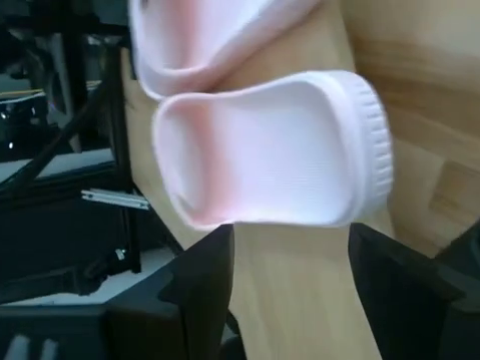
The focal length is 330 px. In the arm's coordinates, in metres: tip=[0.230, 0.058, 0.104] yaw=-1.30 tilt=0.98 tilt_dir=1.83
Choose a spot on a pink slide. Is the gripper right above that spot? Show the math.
Pink slide: at (273, 150)
Where the gripper would land: (468, 174)
Gap right in the picture ≈ -0.082 m
Gap up in the picture ≈ 0.004 m
Picture right, in the arm's axes = (cos(yaw), sin(yaw)) = (cos(-1.30), sin(-1.30)) = (0.267, -0.964)
Picture up, in the arm's axes = (-sin(yaw), cos(yaw)) = (0.964, 0.267)
Move = gap right × picture right + gap up × picture up = -0.082 × (0.267, -0.964) + 0.004 × (0.964, 0.267) = (-0.018, 0.080) m
New position = tip + move = (0.230, 0.058) + (-0.018, 0.080) = (0.212, 0.138) m
Length of the move = √((-0.018)² + 0.080²) = 0.082 m
Lined up (within 0.02 m)? 0.082 ≥ 0.02, so no
